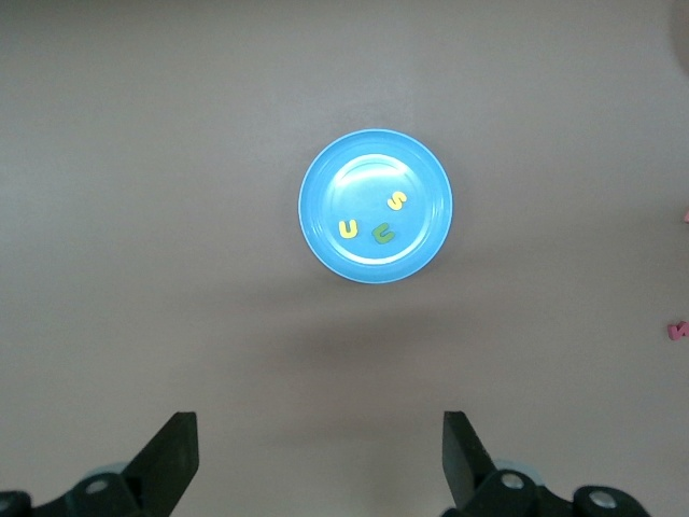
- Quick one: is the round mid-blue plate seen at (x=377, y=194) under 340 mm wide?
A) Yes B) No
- A)
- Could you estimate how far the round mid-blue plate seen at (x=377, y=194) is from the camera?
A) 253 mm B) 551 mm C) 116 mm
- B)
